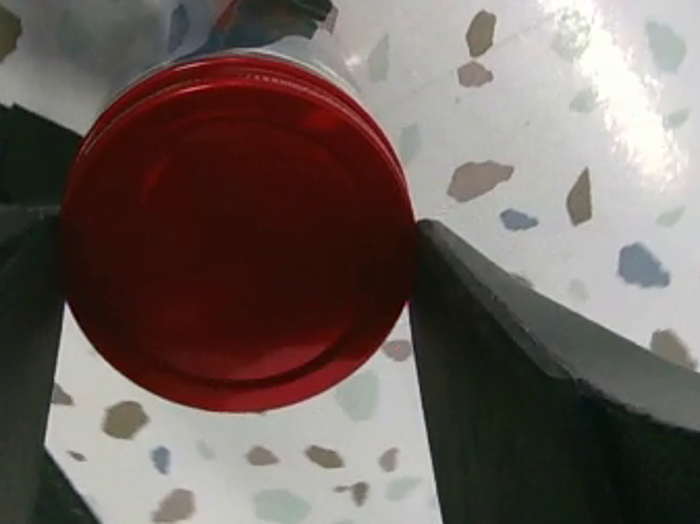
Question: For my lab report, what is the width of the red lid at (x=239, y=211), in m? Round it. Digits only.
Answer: 0.06

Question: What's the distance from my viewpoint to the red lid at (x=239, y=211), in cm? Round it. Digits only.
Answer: 14

